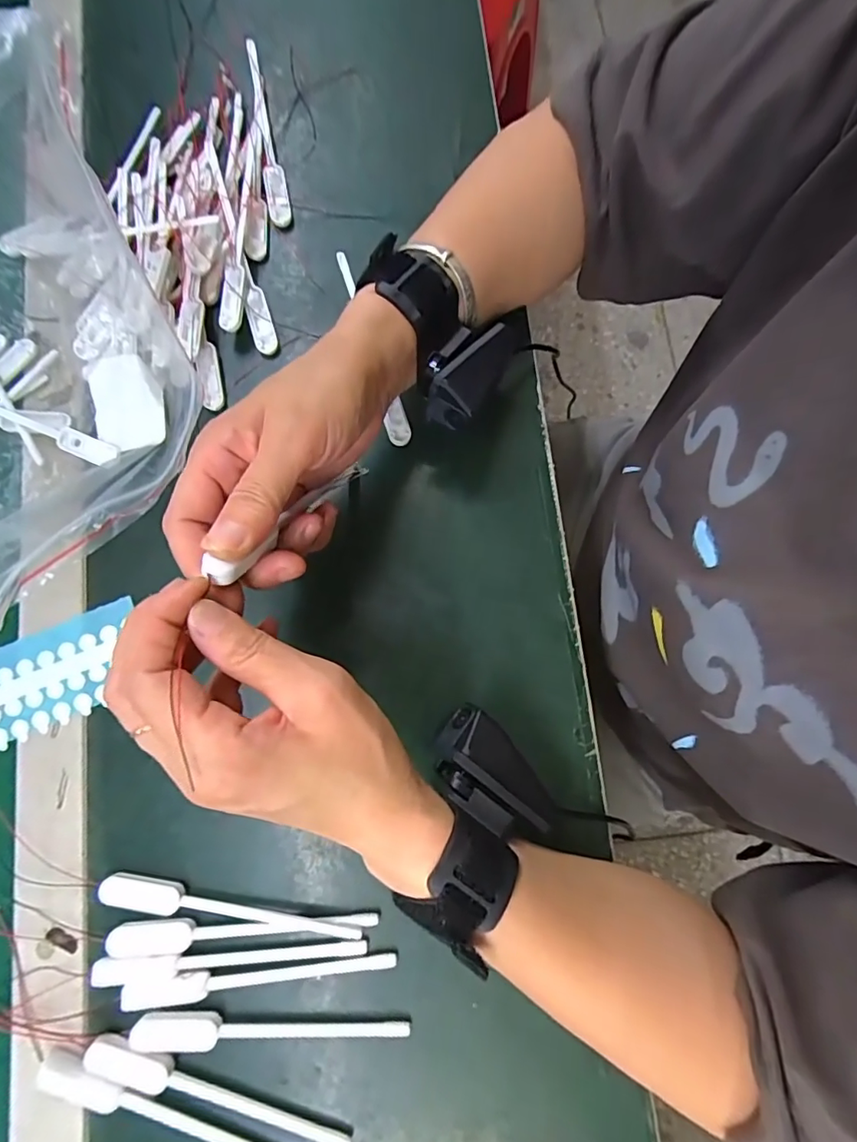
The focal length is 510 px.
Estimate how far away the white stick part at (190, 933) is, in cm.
28.2
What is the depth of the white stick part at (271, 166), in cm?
36.6
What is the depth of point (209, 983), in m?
0.273
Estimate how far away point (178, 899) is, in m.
0.281
